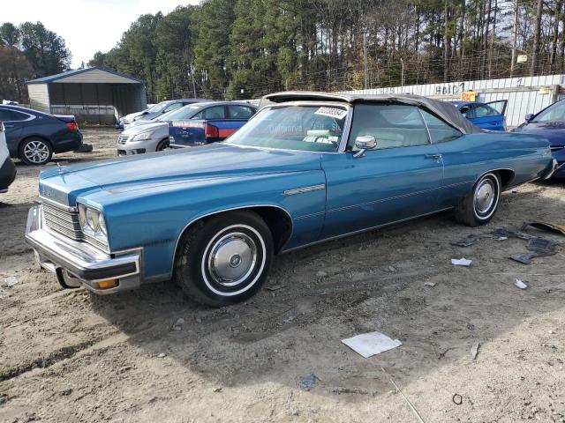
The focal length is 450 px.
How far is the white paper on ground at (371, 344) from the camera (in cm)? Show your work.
Opposite edges: (341, 340), (401, 344)
Physical size ~ 38.4 cm
Apparent size = sqrt((401 - 341)**2 + (344 - 340)**2) = 60 px
Distance from the camera = focal length * physical size / apparent size = 450 * 38.4 / 60 = 288.0 cm
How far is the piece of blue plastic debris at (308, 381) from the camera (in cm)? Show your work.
Opposite edges: (299, 382), (317, 382)
Physical size ~ 9.7 cm
Apparent size = 317 - 299 = 18 px
Distance from the camera = focal length * physical size / apparent size = 450 * 9.7 / 18 = 242.5 cm
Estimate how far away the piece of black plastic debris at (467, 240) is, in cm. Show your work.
Opposite edges: (452, 245), (479, 235)
Physical size ~ 30.6 cm
Apparent size = sqrt((479 - 452)**2 + (245 - 235)**2) = 29 px
Distance from the camera = focal length * physical size / apparent size = 450 * 30.6 / 29 = 474.8 cm
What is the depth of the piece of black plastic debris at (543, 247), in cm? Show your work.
Opposite edges: (526, 247), (557, 247)
Physical size ~ 31.8 cm
Apparent size = 557 - 526 = 31 px
Distance from the camera = focal length * physical size / apparent size = 450 * 31.8 / 31 = 461.6 cm
